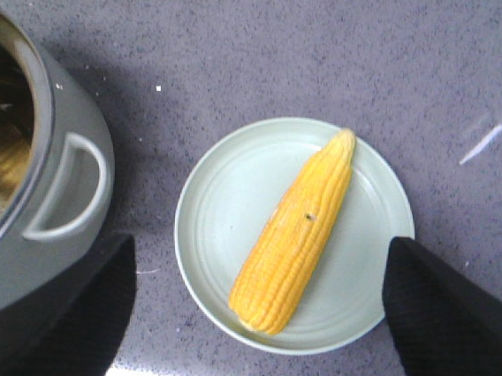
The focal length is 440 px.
fingertip-to-white plate at (231,193) lateral offset (inches; positive means right) = -1.0
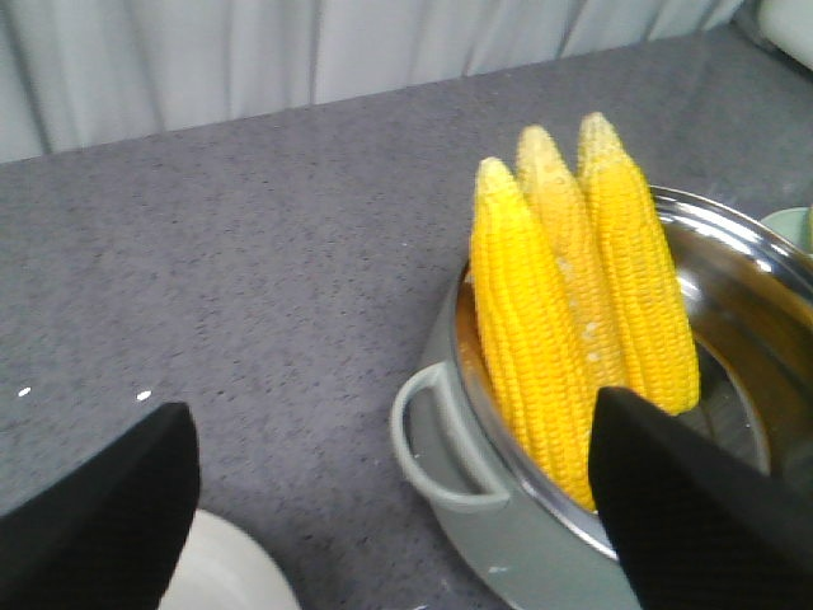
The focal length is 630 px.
fingertip-to-white plate at (224,572) lateral offset (inches; use signs: + is right) = -3.5
